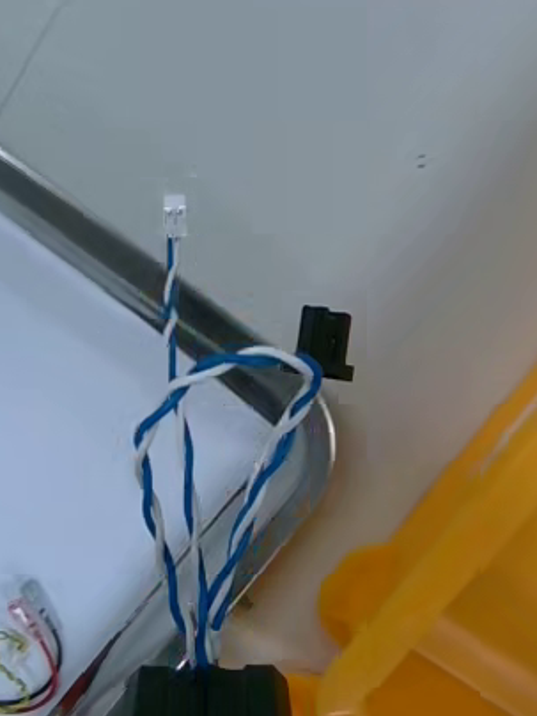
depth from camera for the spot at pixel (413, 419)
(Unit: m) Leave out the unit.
0.284
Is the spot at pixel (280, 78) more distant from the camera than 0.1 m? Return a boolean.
true
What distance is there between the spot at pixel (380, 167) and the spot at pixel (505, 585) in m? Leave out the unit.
0.177
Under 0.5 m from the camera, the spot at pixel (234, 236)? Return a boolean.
true
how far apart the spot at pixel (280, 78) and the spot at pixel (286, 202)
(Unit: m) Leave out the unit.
0.045
